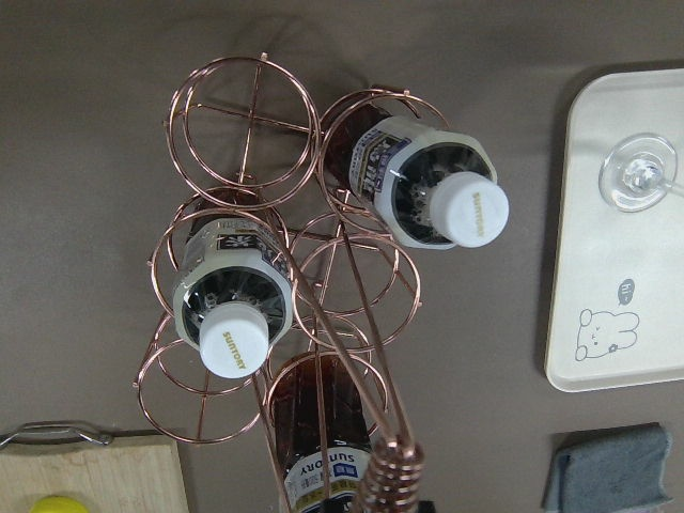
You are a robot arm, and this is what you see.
> Is point x=535, y=168 less than 230 mm out from the lens? Return JSON.
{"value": false}
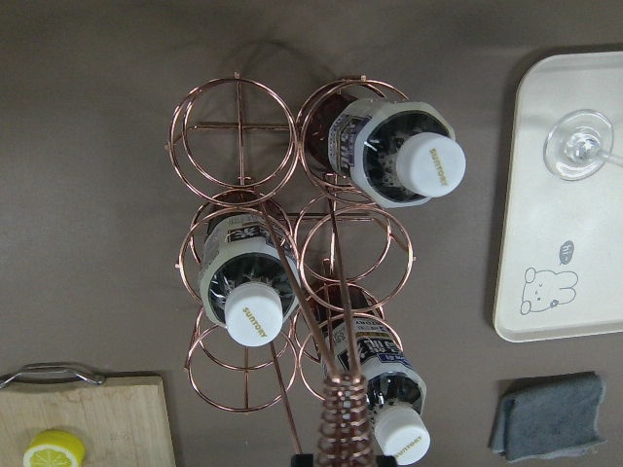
> Is point x=208, y=386 less than 300 mm out from the lens? Return JSON.
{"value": false}
